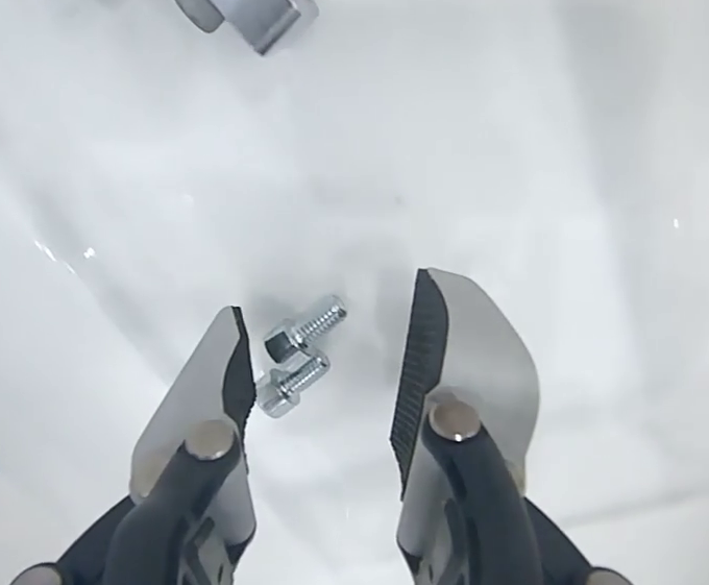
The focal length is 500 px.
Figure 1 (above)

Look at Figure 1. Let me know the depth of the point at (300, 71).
About 10.8 centimeters

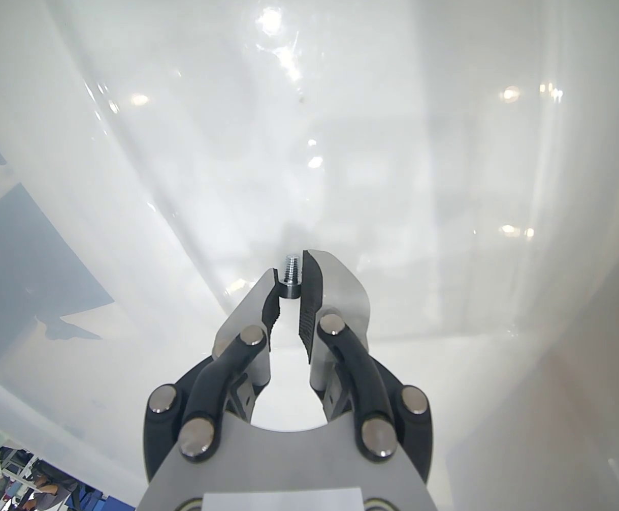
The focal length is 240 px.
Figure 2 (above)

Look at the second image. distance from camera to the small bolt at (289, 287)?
About 11.9 centimeters

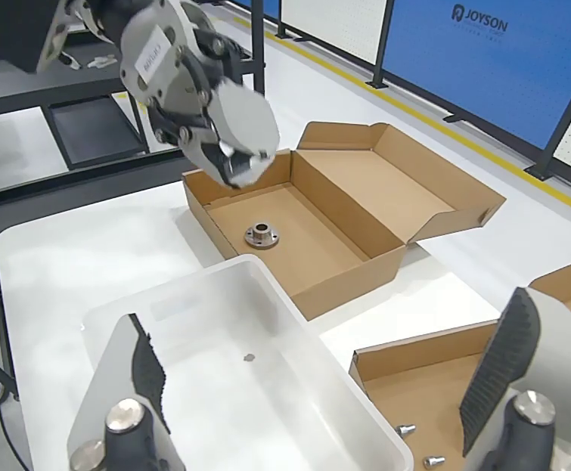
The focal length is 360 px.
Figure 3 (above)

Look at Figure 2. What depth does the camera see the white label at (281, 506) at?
About 4.5 centimeters

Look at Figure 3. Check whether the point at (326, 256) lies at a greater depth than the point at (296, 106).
No

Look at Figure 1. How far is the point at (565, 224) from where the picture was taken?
About 12.4 centimeters

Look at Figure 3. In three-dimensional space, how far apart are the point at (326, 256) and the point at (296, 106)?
About 190.2 centimeters

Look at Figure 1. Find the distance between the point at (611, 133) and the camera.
About 11.2 centimeters

